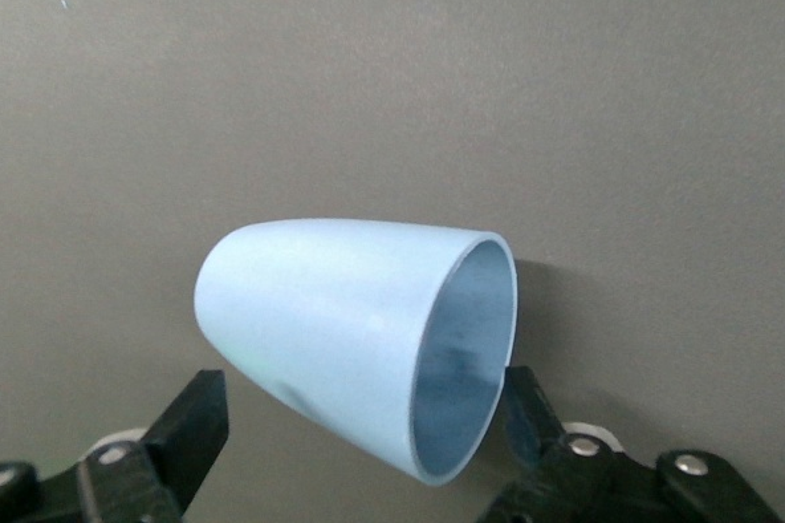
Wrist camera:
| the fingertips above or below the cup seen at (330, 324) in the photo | Below. |
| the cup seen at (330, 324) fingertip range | 3.5 centimeters. |
